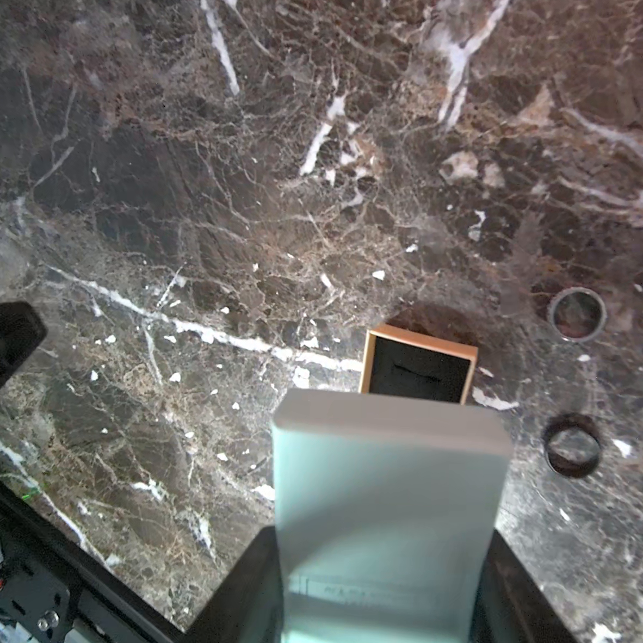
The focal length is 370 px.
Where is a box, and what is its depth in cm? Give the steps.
Position in the image: (417, 365)
Opposite edges: (364, 357), (473, 374)
Apparent size = √((473 − 364)² + (374 − 357)²) = 110 px
Real size ≈ 5.0 cm
Distance = focal length × real size / apparent size = 370 × 5.0 / 110 = 16.8 cm
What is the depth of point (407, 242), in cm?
17.6
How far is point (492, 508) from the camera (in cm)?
7.2
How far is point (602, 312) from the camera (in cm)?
15.5
